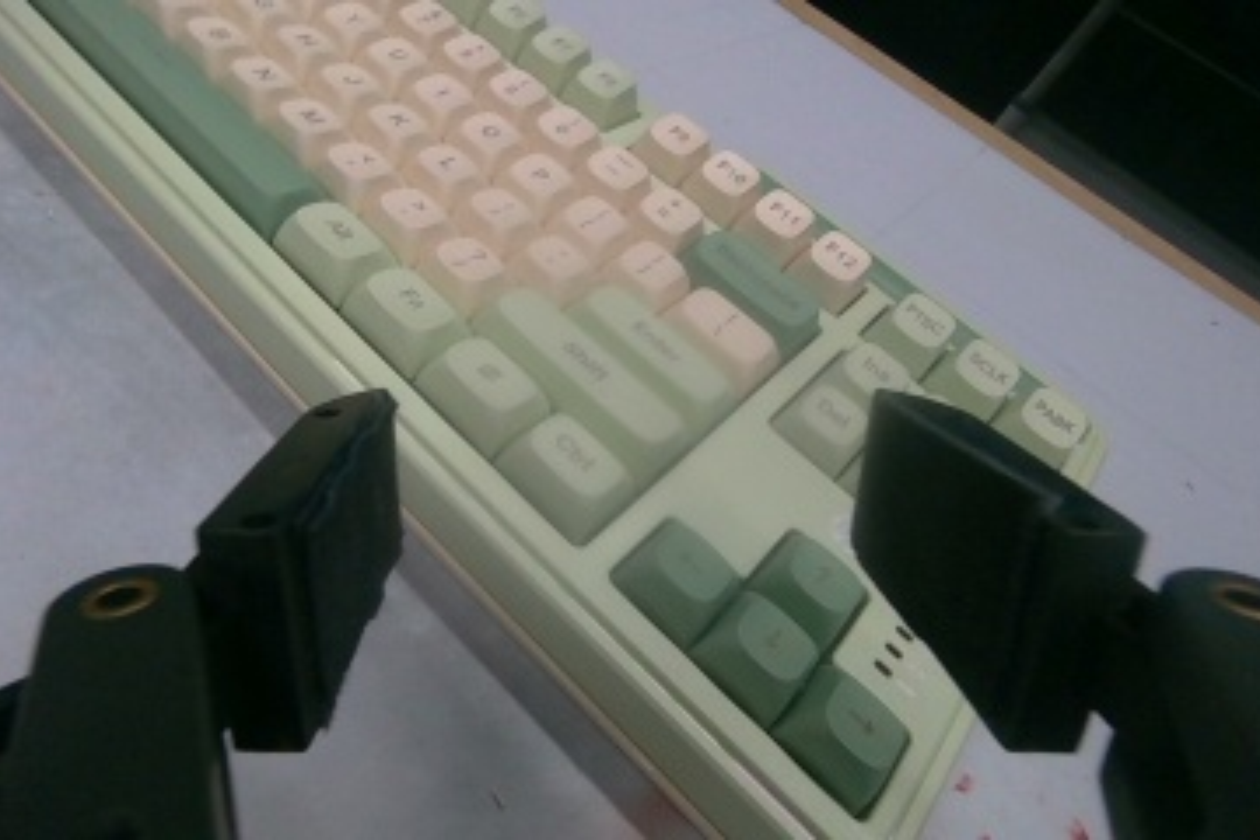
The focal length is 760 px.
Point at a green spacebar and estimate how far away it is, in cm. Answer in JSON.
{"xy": [243, 162], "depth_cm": 16.5}
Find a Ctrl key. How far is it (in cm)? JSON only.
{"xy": [561, 467], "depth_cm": 14.0}
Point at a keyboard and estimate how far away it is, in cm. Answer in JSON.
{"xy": [481, 236], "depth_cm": 17.7}
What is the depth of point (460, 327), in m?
0.156
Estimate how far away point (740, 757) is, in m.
0.124
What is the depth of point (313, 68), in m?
0.196
